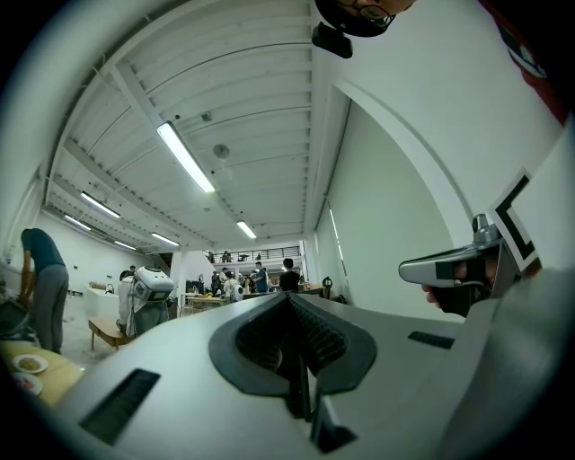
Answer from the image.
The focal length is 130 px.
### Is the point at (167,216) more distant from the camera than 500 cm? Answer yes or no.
no

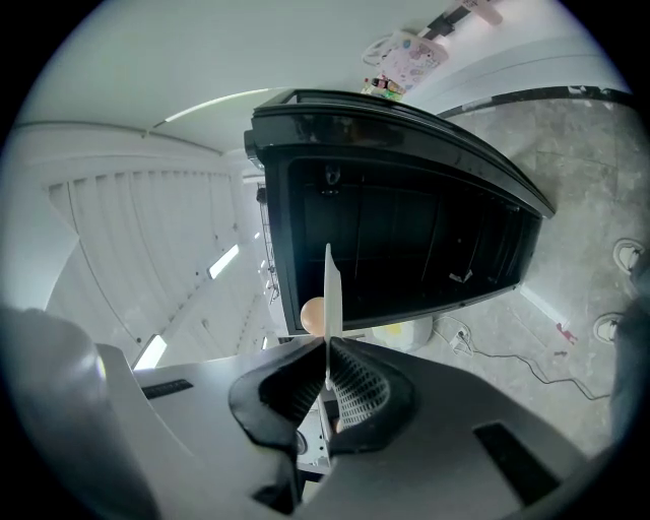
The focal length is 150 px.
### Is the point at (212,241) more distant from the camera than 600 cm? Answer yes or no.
no

